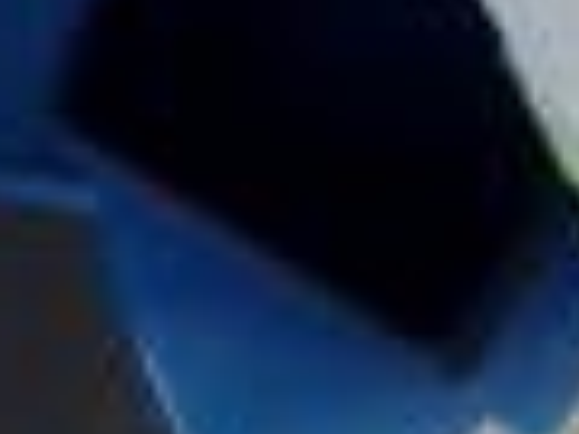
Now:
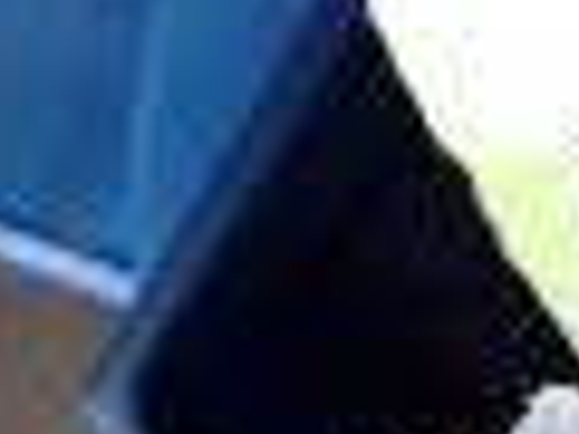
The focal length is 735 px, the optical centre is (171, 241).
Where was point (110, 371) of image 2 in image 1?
[51, 96]
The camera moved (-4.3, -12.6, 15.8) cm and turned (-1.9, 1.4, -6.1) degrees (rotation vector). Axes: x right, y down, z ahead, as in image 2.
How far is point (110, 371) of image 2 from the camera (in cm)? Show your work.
In image 1: (51, 96)
Lens distortion: small
Corrected for the turn = (51, 96) rotated by (1.9, -1.4, 6.1) degrees = (49, 57)
Shift in y = 57 − 371 = -314 px
Pixels from centre = 57 − 241 = -184 px
Depth = (focal length × move down − pixels from centre × move ahead) / shift = (735 × (-12.6) − (-184) × 15.8) / (-314) = (-9261 − (-2907.2)) / (-314) = -6353.8 / (-314) = 20.2 cm
